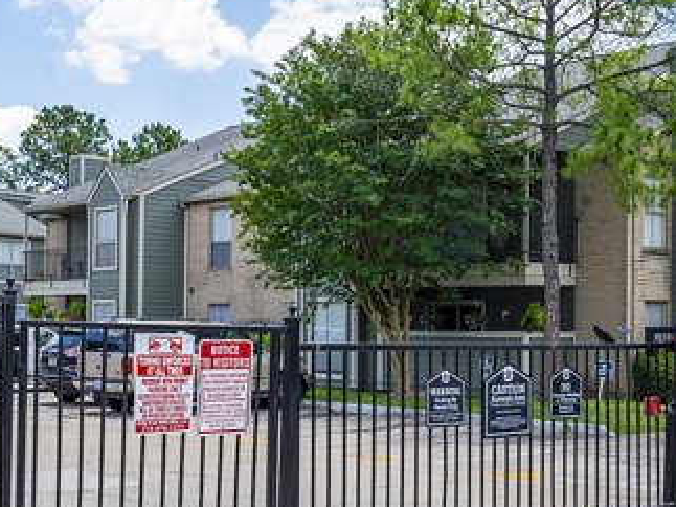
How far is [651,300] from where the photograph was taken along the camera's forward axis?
24746 mm

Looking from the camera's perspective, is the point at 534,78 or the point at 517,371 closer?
the point at 517,371

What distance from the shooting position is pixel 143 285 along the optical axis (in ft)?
107

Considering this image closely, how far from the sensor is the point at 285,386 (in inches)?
260

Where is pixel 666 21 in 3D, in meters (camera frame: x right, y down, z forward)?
(5.86, -4.14, 20.16)

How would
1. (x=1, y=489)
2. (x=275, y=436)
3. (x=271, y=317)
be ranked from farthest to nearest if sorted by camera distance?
(x=271, y=317) > (x=275, y=436) > (x=1, y=489)

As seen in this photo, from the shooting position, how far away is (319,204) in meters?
23.2

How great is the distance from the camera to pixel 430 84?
2002 centimetres

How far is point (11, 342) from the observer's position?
5360 millimetres

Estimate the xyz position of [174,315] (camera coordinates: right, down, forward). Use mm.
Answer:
(-5119, 1934, 33221)

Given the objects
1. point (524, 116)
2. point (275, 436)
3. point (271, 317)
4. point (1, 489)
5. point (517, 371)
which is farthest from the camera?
point (271, 317)

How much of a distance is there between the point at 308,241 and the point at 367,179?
2.31m

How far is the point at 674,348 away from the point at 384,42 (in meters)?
12.3

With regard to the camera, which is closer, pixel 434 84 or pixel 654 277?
pixel 434 84

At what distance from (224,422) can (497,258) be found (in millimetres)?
18602

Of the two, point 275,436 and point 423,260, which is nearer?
point 275,436

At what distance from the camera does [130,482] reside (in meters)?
11.7

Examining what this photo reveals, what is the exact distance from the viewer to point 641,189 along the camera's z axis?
19.9 meters

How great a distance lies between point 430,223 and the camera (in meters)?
22.3

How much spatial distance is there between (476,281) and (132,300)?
12.4m

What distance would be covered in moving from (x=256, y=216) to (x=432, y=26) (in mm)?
7105

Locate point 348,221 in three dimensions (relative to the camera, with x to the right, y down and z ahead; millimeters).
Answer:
(206, -671, 22477)

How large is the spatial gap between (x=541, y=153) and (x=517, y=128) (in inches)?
91.9
